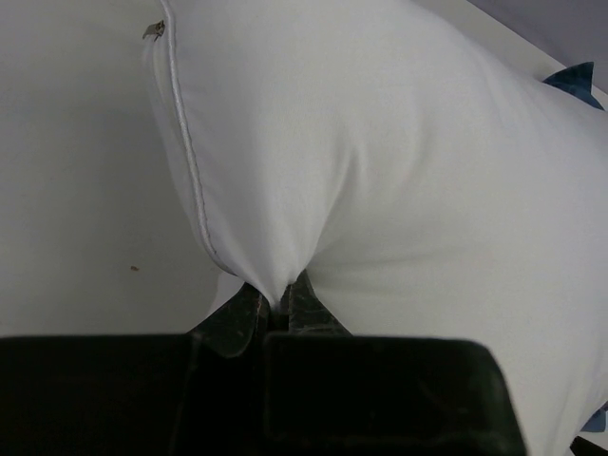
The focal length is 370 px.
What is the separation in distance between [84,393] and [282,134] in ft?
0.361

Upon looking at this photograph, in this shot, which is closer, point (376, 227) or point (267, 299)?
point (267, 299)

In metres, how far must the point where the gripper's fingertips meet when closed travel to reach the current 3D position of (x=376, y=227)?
0.045

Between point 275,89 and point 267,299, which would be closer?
point 267,299

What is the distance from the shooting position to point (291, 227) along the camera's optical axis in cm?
12.3

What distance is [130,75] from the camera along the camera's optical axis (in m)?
0.362

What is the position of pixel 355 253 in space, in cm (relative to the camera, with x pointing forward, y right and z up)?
(15.8, 2.5, -0.9)

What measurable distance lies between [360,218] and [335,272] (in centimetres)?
2.4

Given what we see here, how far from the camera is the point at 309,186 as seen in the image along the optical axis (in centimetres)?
13.2

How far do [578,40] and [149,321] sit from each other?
71.5cm

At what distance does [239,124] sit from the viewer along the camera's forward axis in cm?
12.3

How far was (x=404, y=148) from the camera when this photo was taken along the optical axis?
0.166 metres

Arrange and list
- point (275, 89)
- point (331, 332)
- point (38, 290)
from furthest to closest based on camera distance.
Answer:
1. point (38, 290)
2. point (275, 89)
3. point (331, 332)

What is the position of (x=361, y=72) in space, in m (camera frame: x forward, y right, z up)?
(0.156, 0.027, 0.067)

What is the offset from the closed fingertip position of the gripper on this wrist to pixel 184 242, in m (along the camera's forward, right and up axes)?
(0.215, -0.104, 0.006)

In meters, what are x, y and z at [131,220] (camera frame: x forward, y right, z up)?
(0.349, -0.155, 0.010)

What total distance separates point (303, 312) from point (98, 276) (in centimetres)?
30.1

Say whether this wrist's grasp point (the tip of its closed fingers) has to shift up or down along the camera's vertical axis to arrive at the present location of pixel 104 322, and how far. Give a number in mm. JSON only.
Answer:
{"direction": "down", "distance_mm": 65}

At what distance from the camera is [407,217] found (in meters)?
0.166

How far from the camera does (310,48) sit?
14.3 centimetres

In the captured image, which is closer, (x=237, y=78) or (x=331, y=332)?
(x=331, y=332)

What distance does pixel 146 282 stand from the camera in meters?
0.348

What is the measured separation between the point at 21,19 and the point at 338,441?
44.7cm

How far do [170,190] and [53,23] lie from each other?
0.185m

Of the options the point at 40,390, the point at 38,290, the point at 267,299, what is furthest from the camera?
the point at 38,290

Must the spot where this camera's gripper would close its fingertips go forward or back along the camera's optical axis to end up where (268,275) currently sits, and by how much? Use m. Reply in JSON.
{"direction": "back", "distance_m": 0.026}

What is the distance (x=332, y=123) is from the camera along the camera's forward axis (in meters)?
0.145
